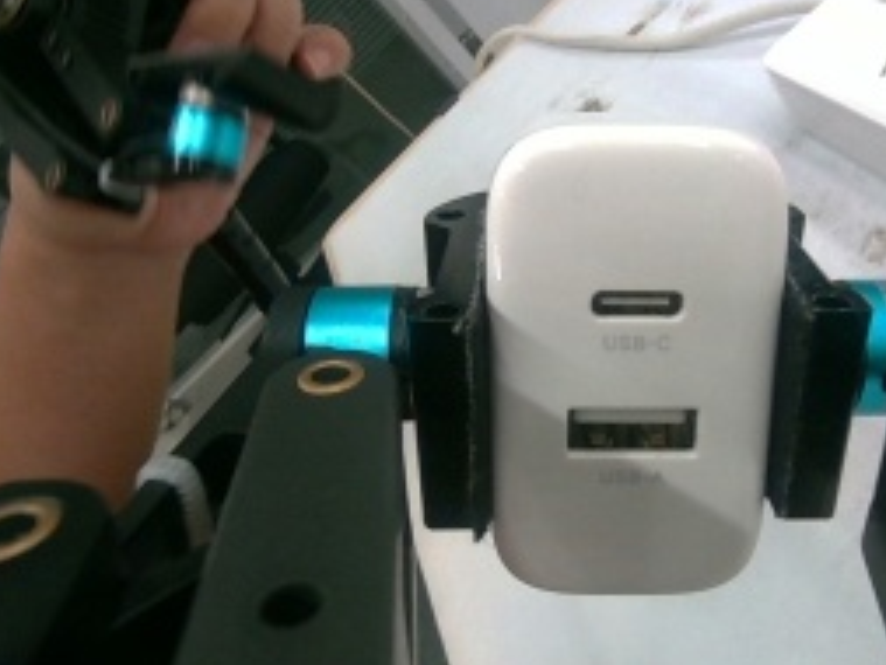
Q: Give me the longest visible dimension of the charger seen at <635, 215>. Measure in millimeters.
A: 58 millimeters.
